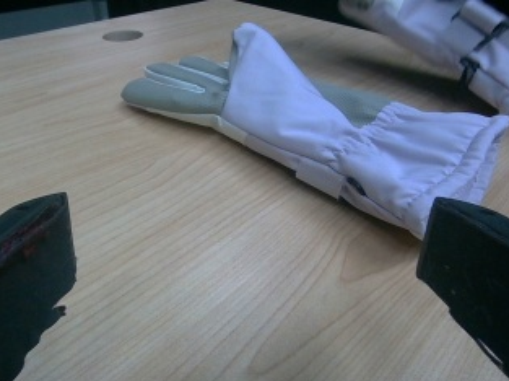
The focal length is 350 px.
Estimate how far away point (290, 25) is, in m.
0.476
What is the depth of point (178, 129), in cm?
25.9
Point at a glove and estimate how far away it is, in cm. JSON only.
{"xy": [381, 153], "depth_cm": 17.8}
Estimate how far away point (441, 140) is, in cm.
17.2
